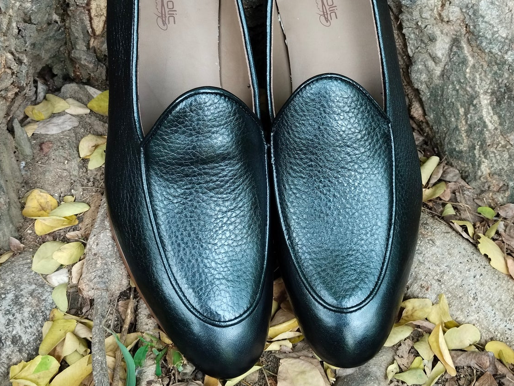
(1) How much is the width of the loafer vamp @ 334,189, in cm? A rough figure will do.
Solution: approximately 7 cm
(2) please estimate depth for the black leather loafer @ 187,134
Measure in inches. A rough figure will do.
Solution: approximately 16 in
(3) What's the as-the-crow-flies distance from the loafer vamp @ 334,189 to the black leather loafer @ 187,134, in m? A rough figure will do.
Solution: approximately 0.09 m
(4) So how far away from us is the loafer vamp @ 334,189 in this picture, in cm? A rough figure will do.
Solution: approximately 43 cm
